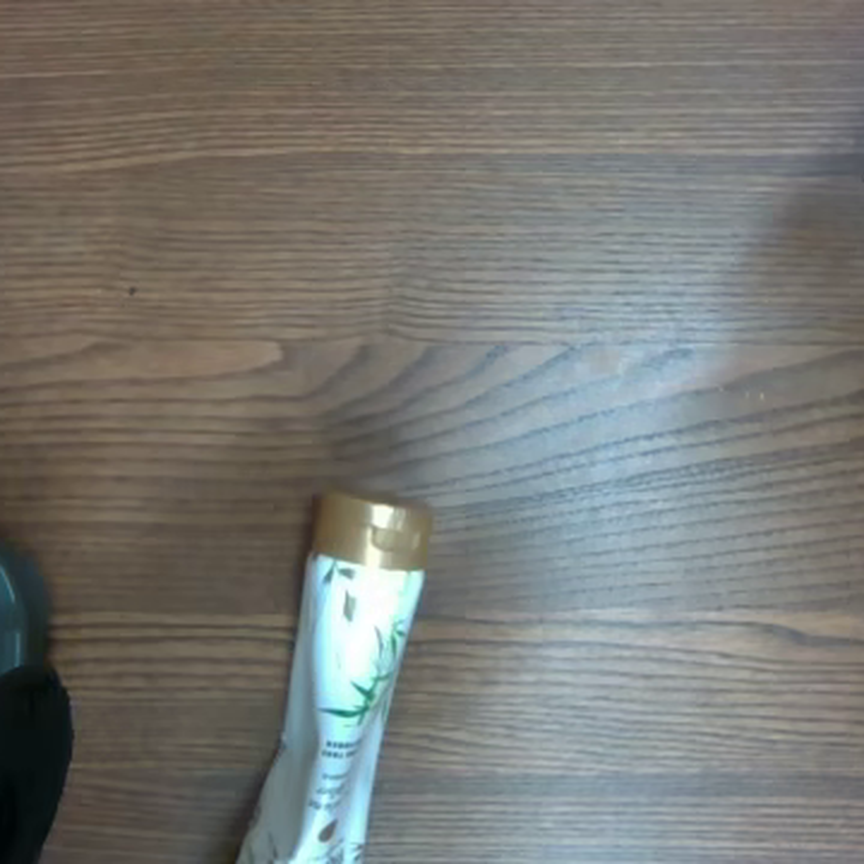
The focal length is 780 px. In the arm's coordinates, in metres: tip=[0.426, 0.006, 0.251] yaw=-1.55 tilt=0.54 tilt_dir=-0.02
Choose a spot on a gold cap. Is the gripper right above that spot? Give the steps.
Gold cap: pixel (373, 526)
Spot straight below the gripper: (454, 557)
Gap right in the picture ≈ -0.032 m
Gap up in the picture ≈ 0.015 m
Picture right, in the arm's axes = (cos(yaw), sin(yaw)) = (cos(-1.55), sin(-1.55)) = (0.021, -1.000)
Picture up, in the arm's axes = (-sin(yaw), cos(yaw)) = (1.000, 0.021)
Move = gap right * picture right + gap up * picture up = -0.032 * (0.021, -1.000) + 0.015 * (1.000, 0.021) = (0.014, 0.032) m
Goal = tip + move = (0.426, 0.006) + (0.014, 0.032) = (0.440, 0.038) m
Distance to move = sqrt(0.014^2 + 0.032^2) = 0.035 m
Lined up (within 0.02 m)? 0.035 >= 0.02, so no
